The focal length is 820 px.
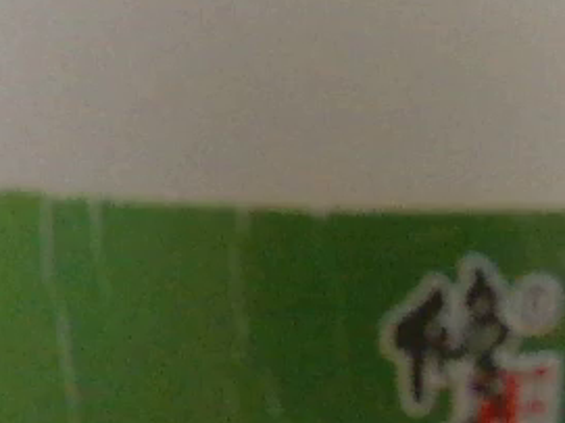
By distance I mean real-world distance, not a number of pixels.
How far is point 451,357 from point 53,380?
0.023 m

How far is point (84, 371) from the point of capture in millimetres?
46

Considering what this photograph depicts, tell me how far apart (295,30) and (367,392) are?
0.020 metres

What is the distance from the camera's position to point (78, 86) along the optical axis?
0.046 metres

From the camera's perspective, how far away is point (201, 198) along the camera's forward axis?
45mm

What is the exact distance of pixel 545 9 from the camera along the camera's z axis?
45 mm

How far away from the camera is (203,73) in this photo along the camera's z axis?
0.145 ft

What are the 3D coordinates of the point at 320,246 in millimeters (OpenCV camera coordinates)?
(2, 2, 45)

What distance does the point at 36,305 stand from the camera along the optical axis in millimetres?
47

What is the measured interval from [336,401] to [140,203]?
1.5 centimetres

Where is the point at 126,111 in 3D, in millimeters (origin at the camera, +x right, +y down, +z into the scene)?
(-9, -5, 45)

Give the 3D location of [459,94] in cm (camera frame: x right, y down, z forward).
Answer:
(1.0, -0.6, 4.4)

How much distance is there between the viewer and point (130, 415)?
0.046 meters

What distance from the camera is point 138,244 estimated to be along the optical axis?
0.149ft

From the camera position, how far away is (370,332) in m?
0.045

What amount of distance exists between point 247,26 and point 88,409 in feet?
0.076

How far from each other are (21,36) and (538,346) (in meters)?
0.034
